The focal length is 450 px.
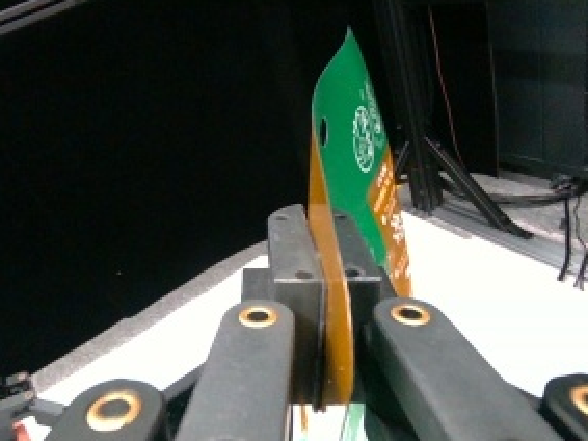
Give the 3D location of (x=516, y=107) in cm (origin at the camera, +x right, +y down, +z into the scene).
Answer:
(75.1, -38.5, 156.0)

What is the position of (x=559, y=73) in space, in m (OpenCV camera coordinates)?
(0.814, -0.450, 1.414)

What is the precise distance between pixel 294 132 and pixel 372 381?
136.9cm

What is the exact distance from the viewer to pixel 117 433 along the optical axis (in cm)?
4.9

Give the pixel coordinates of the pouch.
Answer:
(354, 159)

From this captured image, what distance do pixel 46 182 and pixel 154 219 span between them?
301mm

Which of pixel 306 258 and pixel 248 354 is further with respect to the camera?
pixel 306 258

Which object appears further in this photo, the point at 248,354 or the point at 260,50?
the point at 260,50

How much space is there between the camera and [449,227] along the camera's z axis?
1625 mm

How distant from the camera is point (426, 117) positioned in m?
1.437

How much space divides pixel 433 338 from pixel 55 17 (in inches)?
43.38

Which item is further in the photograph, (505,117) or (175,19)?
(505,117)

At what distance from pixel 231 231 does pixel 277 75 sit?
1.624 ft

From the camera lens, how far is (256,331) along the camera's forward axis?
6.5 centimetres

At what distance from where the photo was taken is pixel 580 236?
1.431m

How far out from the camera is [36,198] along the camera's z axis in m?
1.059

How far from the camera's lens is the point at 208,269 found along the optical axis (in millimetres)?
1434

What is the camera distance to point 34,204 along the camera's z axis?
3.476 ft
